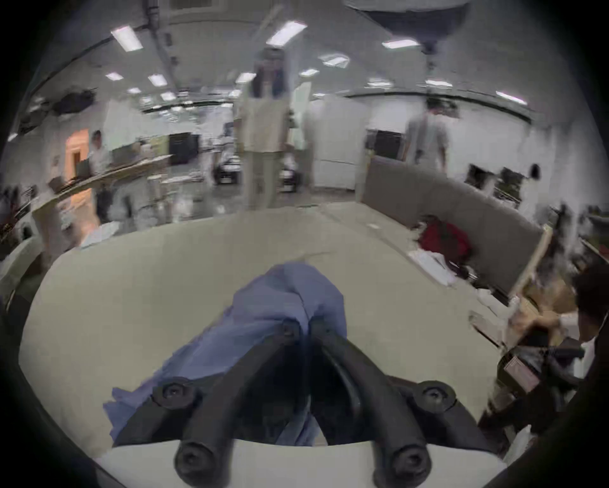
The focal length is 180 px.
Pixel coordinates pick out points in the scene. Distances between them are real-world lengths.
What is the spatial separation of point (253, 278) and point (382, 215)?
0.865 m

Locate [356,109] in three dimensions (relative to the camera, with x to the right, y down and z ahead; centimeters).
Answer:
(92.4, -241.0, 254.8)

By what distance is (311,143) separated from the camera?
2782 mm

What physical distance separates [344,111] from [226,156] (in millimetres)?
2346

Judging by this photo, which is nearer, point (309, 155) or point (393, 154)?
point (309, 155)

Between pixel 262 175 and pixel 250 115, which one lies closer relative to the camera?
pixel 250 115

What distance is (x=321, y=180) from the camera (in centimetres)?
314.5

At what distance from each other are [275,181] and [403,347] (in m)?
1.316

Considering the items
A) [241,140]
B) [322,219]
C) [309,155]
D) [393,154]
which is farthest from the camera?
[393,154]

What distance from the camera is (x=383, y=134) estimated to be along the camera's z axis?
346.4 cm

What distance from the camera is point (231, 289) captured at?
0.437 metres

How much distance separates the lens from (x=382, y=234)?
2.648 feet

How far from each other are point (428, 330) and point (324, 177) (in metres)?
3.111

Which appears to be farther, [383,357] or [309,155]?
[309,155]

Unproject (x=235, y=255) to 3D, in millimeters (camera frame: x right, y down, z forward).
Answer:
(-230, 36, 565)

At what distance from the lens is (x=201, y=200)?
2.365m

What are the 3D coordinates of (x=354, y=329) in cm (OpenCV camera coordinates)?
(11.1, 19.2, 37.2)

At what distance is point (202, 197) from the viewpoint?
251.0 cm

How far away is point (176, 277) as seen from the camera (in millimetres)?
438

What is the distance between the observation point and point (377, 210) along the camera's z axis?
105.7 cm

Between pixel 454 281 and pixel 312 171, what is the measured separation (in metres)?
2.862

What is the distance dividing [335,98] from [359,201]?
2.435 metres

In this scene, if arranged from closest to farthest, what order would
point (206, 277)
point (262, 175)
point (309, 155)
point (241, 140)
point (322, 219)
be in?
1. point (206, 277)
2. point (322, 219)
3. point (241, 140)
4. point (262, 175)
5. point (309, 155)
